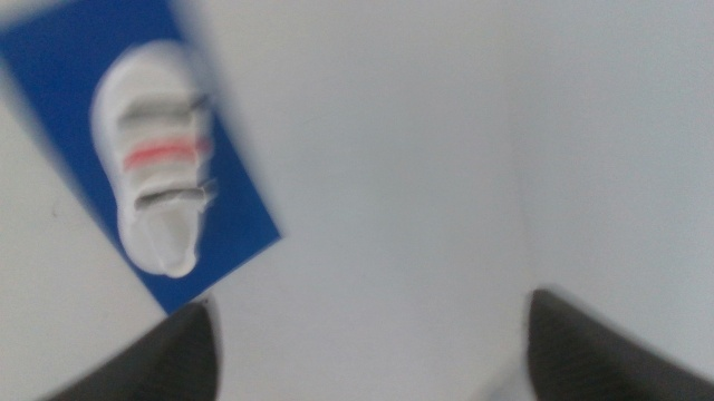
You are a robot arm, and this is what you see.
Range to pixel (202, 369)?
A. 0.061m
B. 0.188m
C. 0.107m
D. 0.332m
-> C
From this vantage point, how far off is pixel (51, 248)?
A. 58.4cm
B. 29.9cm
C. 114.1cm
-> B
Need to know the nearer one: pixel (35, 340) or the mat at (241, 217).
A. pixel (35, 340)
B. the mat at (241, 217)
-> A
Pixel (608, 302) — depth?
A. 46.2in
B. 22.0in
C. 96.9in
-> B
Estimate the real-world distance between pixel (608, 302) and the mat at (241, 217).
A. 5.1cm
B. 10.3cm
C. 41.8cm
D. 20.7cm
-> C
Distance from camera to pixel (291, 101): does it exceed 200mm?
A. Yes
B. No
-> A
